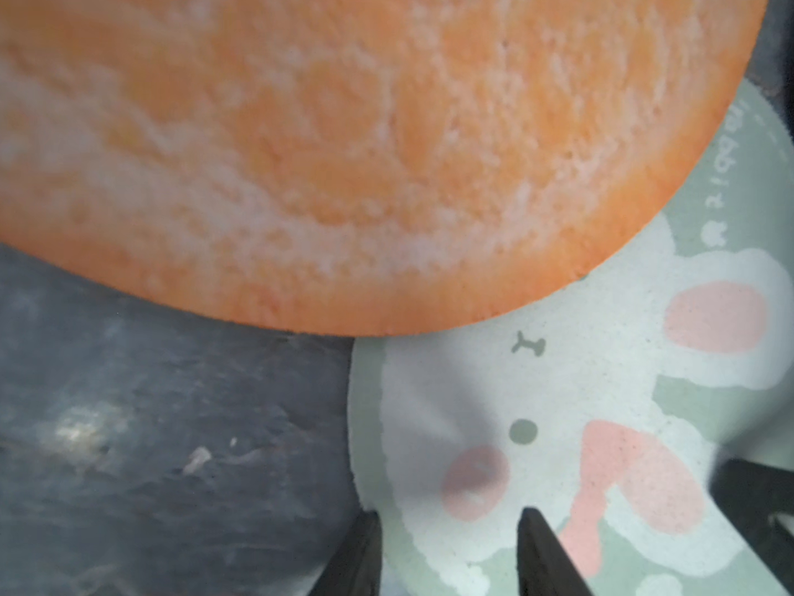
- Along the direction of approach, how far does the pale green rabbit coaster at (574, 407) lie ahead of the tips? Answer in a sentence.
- For the fingertips to be even with the pale green rabbit coaster at (574, 407), the arm must advance 2 cm.
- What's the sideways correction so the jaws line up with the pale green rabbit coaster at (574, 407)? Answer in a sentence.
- The lateral offset of the pale green rabbit coaster at (574, 407) from the gripper fingertips is 4 cm right.
